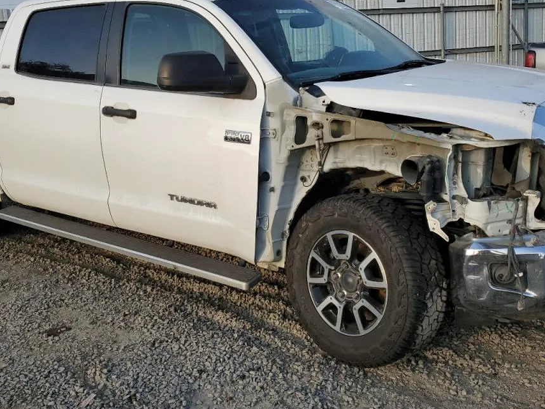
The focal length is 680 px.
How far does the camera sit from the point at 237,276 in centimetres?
394

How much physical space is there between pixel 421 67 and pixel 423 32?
12.2 m

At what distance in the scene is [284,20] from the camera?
4.30m

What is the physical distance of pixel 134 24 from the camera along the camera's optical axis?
446 centimetres

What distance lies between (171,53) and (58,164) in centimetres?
160

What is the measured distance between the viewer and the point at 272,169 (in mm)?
3768

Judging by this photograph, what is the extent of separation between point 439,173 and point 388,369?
1138 mm

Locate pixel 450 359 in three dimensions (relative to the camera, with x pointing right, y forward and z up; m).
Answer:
(0.98, 3.79, -0.85)

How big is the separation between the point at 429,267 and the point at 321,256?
0.60 meters

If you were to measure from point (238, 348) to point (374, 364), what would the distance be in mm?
848

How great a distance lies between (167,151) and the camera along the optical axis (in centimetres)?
412

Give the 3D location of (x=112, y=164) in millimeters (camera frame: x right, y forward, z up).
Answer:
(-1059, 4472, 262)

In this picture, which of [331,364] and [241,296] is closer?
[331,364]

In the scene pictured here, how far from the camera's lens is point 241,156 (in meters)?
3.79

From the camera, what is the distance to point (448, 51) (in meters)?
16.1

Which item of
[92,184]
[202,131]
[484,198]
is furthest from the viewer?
[92,184]

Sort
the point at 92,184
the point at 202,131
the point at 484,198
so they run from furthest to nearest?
the point at 92,184, the point at 202,131, the point at 484,198

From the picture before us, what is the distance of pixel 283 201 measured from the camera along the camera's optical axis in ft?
12.6

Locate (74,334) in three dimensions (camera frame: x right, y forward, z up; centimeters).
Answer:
(-126, 429, -82)

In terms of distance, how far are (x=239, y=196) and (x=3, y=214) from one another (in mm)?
2634

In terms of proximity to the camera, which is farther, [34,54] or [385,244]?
[34,54]

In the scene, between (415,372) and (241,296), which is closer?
(415,372)

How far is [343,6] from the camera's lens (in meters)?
5.13
